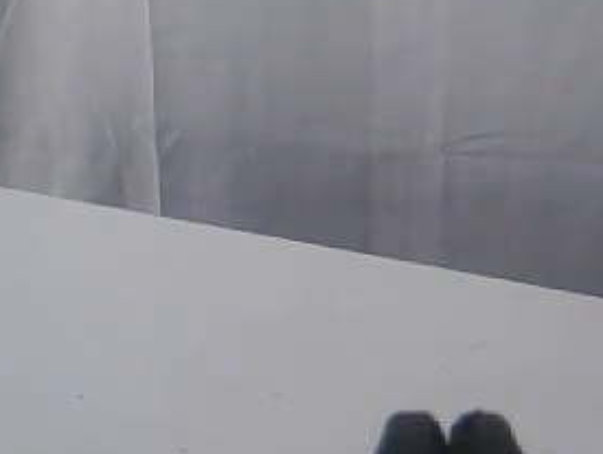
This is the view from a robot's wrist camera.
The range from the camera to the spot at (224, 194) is 91.0 cm.
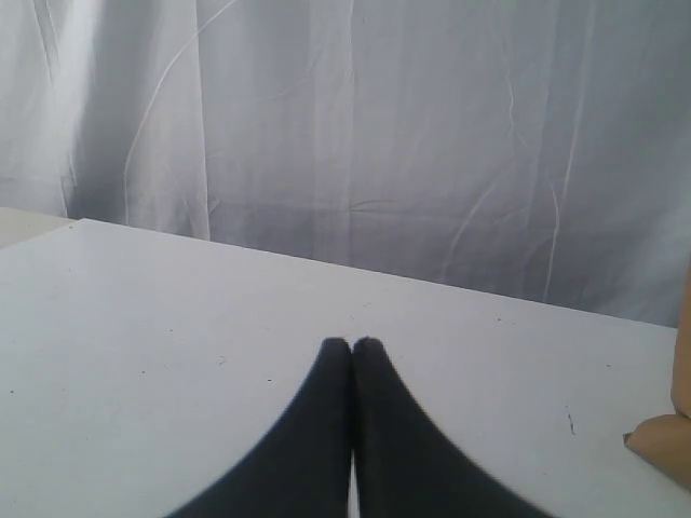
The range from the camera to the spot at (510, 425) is 46.3 cm.
